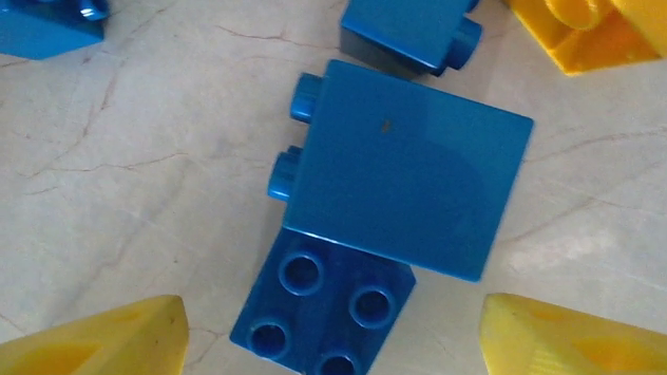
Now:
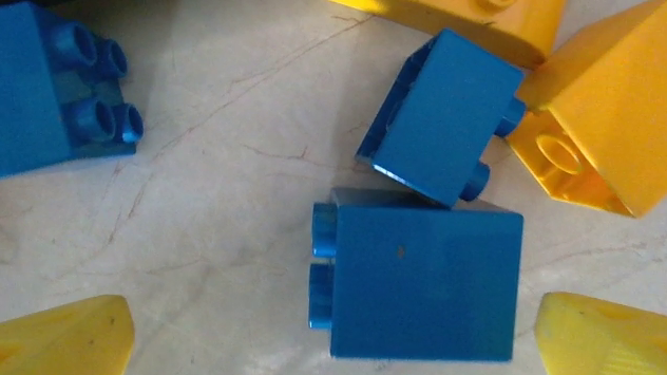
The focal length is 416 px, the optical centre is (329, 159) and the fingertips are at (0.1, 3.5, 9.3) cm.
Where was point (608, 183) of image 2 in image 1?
[632, 23]
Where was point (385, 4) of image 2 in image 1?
out of view
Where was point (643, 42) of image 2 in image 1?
out of view
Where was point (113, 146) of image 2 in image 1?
[69, 17]
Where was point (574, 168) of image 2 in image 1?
[591, 20]
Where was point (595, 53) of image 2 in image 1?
out of view
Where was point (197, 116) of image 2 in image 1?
out of view
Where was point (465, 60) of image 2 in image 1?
out of view
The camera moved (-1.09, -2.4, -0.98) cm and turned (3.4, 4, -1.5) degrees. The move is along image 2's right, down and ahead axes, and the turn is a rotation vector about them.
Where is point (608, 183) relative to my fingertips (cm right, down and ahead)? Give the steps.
Match in image 1: (632, 23)
Lens distortion: small
Without the rotation = (632, 23) rotated by (-3.4, -4, 1.5) degrees = (588, 62)
Disparity in y = 62 - 183 = -121 px
Pixels from centre = 62 - 159 = -97 px
Depth = (focal length * move down - pixels from centre * move ahead) / disparity = (416 * (-2.4) - (-97) * (-0.98)) / (-121) = (-998.4 - 95.06) / (-121) = -1093.46 / (-121) = 9.0 cm
Right of the camera = (x - centre x) * depth / focal length = (608 - 329) * 9.0 / 416 = 6.0 cm
Down from the camera = (y - centre y) * depth / focal length = (183 - 159) * 9.0 / 416 = 0.5 cm
Offset = (right, down, depth) - fingertips = (6.0, 0.5, 9.0) - (0.1, 3.5, 9.3) = (5.9, -3.0, -0.3) cm
Would the fingertips close on that exact spot? no
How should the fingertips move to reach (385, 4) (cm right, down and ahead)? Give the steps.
Match in image 1: out of view, so can't triangulate
Depth ≈ 10.2 cm
Right of the camera = (x - centre x) * depth / focal length = (385 - 329) * 10.2 / 416 = 1.4 cm
Down from the camera = (y - centre y) * depth / focal length = (4 - 159) * 10.2 / 416 = -3.8 cm
Offset = (right, down, depth) - fingertips = (1.4, -3.8, 10.2) - (0.1, 3.5, 9.3) = (1.3, -7.3, 0.9) cm
Would the fingertips close on that exact spot? no
